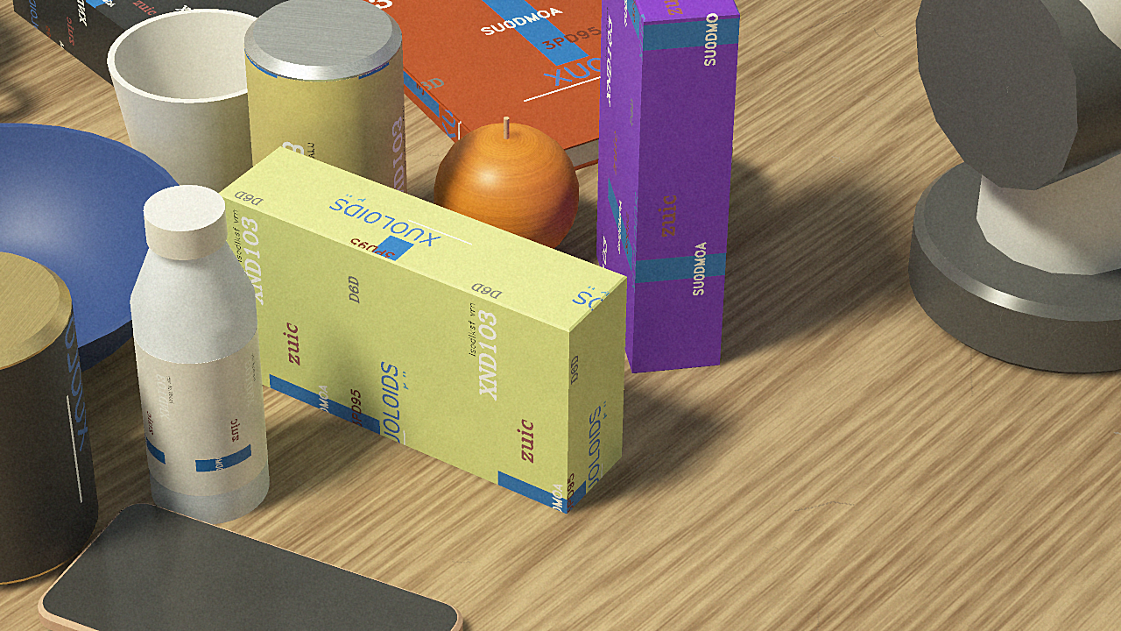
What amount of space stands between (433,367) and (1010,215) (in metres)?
0.259

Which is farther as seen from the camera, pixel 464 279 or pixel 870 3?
pixel 870 3

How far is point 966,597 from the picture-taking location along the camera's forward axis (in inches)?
39.34

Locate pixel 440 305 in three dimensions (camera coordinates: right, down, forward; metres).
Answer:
(-0.047, -0.004, 1.011)

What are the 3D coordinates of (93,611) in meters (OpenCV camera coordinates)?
(-0.174, 0.110, 0.977)

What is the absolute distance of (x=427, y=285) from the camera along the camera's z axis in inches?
39.73

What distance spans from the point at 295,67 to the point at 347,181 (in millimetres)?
55

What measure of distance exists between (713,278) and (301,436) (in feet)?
0.596

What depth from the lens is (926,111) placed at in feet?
4.177

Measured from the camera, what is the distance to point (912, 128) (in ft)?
4.138

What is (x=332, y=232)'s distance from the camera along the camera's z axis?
3.374 ft

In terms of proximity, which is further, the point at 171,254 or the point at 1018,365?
the point at 1018,365

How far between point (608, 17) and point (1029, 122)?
0.178 meters

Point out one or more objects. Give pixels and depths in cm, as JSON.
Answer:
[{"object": "phone", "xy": [221, 584], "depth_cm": 98.9}, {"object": "box", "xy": [433, 327], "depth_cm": 102.0}]

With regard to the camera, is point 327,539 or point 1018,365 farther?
point 1018,365

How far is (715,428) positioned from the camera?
1078 mm

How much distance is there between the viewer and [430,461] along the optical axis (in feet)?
3.478

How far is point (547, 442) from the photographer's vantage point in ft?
3.340
